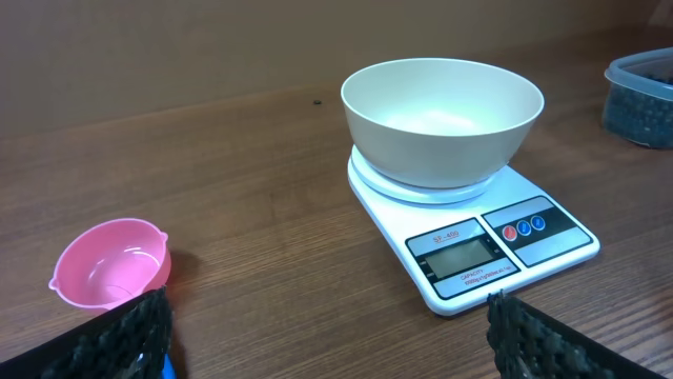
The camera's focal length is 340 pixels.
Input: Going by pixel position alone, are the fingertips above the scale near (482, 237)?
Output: no
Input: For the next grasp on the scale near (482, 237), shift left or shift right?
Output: right
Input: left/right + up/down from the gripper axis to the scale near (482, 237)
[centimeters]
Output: right: 11.5 cm and down: 8.0 cm
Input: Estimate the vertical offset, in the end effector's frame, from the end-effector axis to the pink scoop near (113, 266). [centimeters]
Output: down: 10.5 cm
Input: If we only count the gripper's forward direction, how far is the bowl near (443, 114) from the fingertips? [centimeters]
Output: about 29.7 cm
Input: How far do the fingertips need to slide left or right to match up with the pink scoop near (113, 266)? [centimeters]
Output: left: 18.3 cm
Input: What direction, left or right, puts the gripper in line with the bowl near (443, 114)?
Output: right
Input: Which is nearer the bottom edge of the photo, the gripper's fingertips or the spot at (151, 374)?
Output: the spot at (151, 374)
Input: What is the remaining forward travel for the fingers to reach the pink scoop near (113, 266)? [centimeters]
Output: about 15.0 cm
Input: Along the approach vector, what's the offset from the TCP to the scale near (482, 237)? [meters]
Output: about 0.155 m
